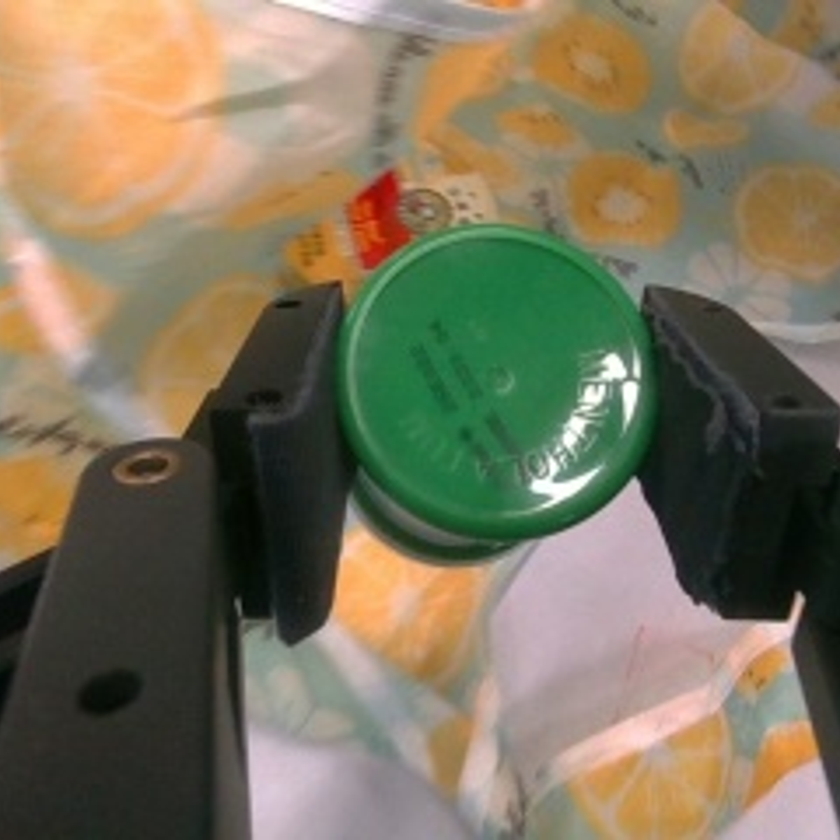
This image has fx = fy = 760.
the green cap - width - 0.036 m
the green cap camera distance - 0.085 m
